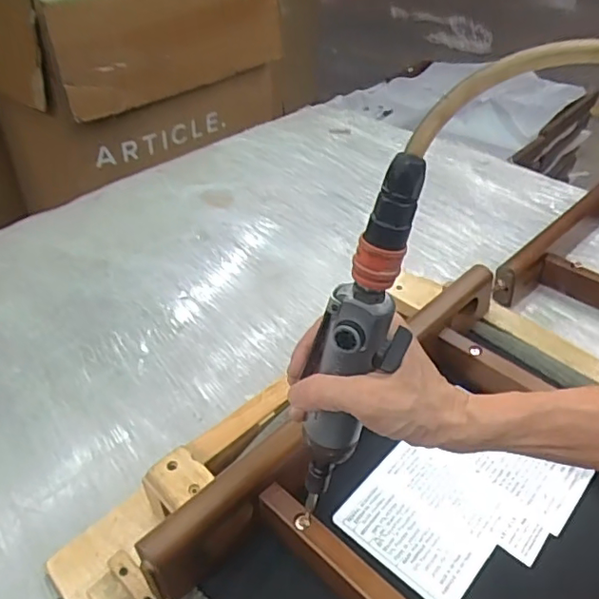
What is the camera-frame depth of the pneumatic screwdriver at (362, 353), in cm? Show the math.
Opposite edges: (405, 151), (310, 511)
Physical size across the view: about 23.3 cm
Size in pixels = sqrt((405 - 310)^2 + (511 - 151)^2) = 372 px
Focal length: about 560 px
Distance = focal length * physical size / size in pixels = 560 * 23.3 / 372 = 35.1 cm
